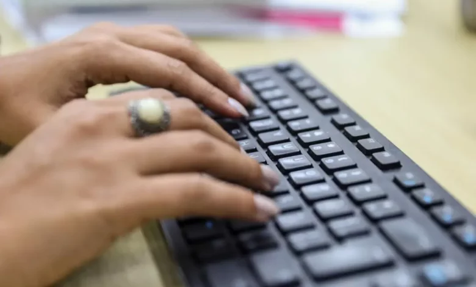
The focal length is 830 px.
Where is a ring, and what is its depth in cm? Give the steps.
Pixel: (149, 116)
Edges: (129, 112), (169, 121)
Size in pixels = sqrt((169 - 129)**2 + (121 - 112)**2) = 41 px
Real size ~ 2.0 cm
Depth = focal length * real size / size in pixels = 830 * 2.0 / 41 = 40.5 cm
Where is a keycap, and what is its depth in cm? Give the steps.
Pixel: (346, 259)
Edges: (305, 266), (390, 253)
Size in pixels = sqrt((390 - 305)**2 + (266 - 253)**2) = 86 px
Real size ~ 3.6 cm
Depth = focal length * real size / size in pixels = 830 * 3.6 / 86 = 34.7 cm
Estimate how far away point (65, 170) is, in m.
0.361
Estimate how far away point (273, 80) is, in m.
0.508
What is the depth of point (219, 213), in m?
0.365
